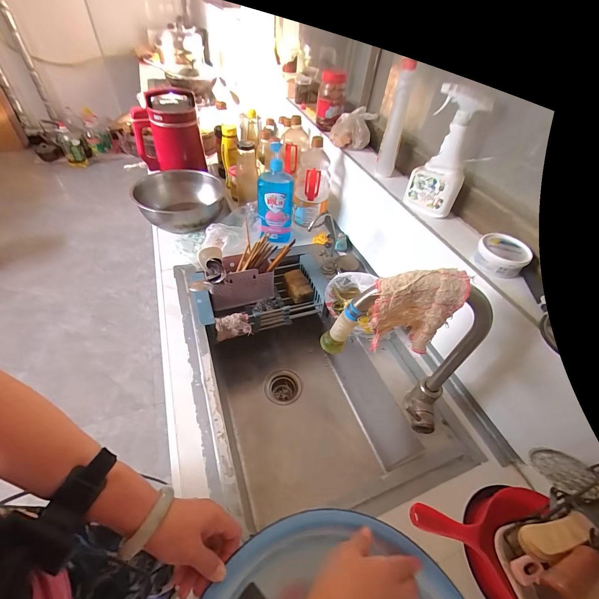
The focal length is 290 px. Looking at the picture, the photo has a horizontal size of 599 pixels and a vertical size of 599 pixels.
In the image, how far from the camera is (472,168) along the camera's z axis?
0.608 metres

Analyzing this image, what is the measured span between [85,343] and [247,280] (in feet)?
4.369

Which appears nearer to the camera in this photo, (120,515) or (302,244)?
(120,515)

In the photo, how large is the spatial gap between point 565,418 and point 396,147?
0.668 metres

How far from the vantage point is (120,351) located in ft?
5.198

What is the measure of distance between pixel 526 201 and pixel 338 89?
0.629 m

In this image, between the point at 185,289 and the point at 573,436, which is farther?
the point at 185,289

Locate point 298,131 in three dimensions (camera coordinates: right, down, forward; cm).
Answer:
(-0.3, -54.3, 94.7)

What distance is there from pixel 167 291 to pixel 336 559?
0.707 meters

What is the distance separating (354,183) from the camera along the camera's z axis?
2.902 feet

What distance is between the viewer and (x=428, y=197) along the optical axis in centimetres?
66.1

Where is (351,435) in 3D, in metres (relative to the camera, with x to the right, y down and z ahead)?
(0.140, 0.364, 0.783)

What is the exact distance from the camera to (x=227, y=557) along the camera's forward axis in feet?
1.176

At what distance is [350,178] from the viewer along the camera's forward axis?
0.891 meters

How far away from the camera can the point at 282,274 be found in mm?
948

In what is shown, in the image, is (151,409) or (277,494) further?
(151,409)

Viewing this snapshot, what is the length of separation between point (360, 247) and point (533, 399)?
627mm

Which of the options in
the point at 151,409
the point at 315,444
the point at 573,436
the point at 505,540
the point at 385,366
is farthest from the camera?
the point at 151,409

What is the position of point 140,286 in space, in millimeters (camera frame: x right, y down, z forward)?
(-1062, -85, 1959)

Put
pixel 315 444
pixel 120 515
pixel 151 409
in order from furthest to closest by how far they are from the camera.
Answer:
pixel 151 409, pixel 315 444, pixel 120 515

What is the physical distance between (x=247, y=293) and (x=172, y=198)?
57.3 centimetres

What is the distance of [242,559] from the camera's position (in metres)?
0.359

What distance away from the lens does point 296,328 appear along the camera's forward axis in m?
1.007
